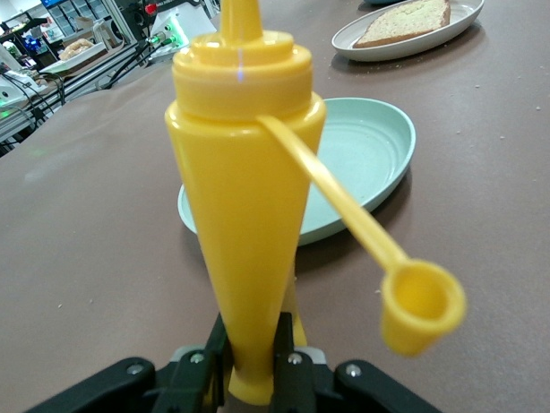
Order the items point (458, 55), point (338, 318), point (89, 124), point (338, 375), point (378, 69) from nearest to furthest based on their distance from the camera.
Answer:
point (338, 375) → point (338, 318) → point (458, 55) → point (378, 69) → point (89, 124)

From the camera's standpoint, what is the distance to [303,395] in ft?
0.304

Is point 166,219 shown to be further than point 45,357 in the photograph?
Yes

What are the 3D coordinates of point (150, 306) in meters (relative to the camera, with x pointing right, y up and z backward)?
(-0.088, -0.070, -0.243)

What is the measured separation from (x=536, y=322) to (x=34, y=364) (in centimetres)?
29.9

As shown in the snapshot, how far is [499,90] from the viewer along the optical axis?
0.305 metres

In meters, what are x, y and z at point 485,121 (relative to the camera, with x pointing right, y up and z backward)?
(0.171, 0.069, -0.277)

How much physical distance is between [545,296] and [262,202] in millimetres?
153

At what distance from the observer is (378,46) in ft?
1.492

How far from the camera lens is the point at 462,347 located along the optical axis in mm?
154

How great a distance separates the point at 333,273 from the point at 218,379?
0.342ft

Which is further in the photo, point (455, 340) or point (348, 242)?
point (348, 242)

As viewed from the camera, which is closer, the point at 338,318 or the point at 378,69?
the point at 338,318

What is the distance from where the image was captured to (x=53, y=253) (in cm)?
34.8

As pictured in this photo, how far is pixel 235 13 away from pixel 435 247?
173 mm

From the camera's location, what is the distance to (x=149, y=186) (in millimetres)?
393

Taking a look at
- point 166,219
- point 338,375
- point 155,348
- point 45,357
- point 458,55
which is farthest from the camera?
point 458,55

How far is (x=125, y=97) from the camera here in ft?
2.601

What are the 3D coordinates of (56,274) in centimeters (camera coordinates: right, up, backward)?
(-19.9, -6.2, -31.6)

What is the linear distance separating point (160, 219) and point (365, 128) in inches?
8.16

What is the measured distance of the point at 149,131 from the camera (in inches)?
21.62

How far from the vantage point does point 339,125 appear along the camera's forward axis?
0.331 metres

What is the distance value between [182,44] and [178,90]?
1.065 meters
